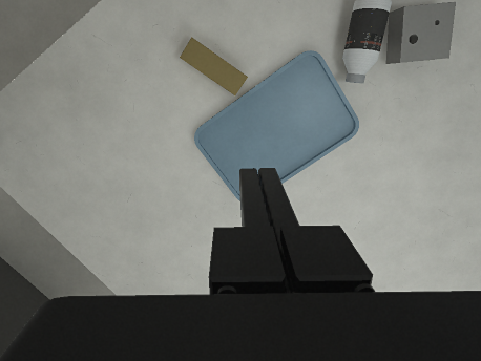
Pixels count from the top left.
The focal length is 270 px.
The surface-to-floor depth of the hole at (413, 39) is 1.7 cm.
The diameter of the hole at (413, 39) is 1.5 cm.
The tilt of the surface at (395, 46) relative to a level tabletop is 90 deg.
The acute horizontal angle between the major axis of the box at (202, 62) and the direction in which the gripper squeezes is 35 deg.
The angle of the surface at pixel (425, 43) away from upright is 90 deg.
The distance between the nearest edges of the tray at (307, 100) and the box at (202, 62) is 0.8 cm.
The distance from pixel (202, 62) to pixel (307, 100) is 20.0 cm.
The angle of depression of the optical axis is 69 deg.
